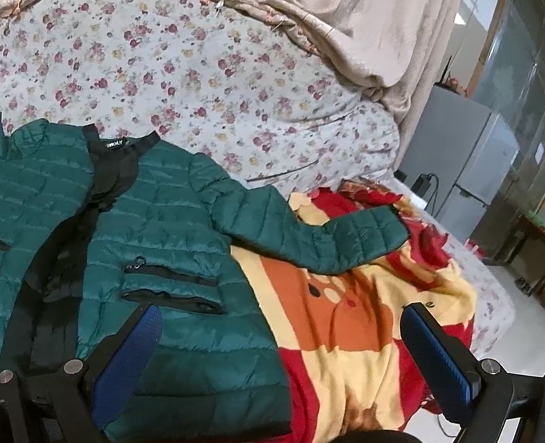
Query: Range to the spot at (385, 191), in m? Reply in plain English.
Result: The distance from the camera to the spot at (385, 191) is 0.780 m.
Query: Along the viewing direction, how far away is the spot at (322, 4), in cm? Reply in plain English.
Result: Measured from the camera, the spot at (322, 4) is 68.0 cm away.
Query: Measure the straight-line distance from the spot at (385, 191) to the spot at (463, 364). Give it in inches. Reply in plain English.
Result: From the spot at (385, 191) to the spot at (463, 364) it is 30.6 in.
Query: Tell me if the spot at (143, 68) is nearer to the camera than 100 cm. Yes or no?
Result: yes
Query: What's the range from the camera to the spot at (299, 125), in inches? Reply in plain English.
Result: Along the camera's viewing axis, the spot at (299, 125) is 30.0 in out.
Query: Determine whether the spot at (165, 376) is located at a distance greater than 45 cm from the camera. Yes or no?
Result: no
